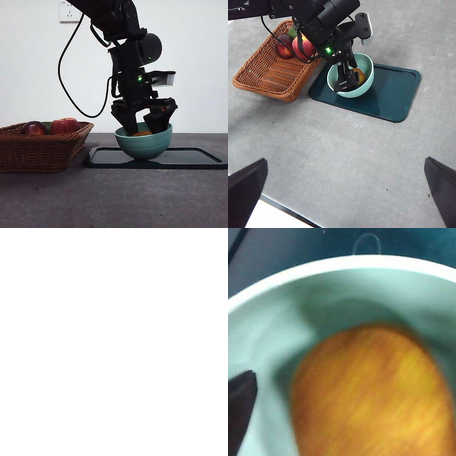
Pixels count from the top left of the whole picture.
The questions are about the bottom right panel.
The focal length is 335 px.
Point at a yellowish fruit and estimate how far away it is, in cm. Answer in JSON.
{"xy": [374, 403], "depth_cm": 10.7}
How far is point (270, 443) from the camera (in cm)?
12.7
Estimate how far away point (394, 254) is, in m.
0.156
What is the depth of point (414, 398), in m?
0.109
